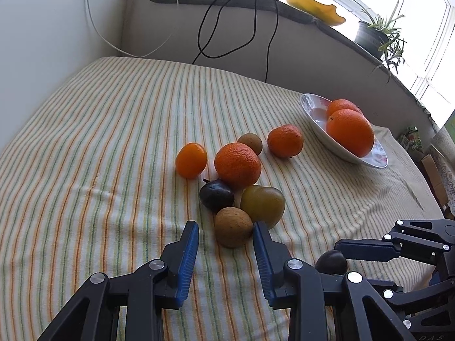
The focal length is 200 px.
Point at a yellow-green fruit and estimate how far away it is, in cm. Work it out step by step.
Pixel: (263, 203)
Edges: (242, 195), (283, 213)
Span in the image = √((283 − 242)² + (213 − 195)²) = 45 px
Real span ≈ 3.2 cm
Distance = focal length × real span ÷ span in the image = 200 × 3.2 ÷ 45 = 14.2 cm
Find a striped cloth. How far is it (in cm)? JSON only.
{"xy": [85, 192], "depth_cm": 11.8}
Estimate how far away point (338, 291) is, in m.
0.06
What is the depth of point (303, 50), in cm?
44.4
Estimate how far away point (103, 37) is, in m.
0.28
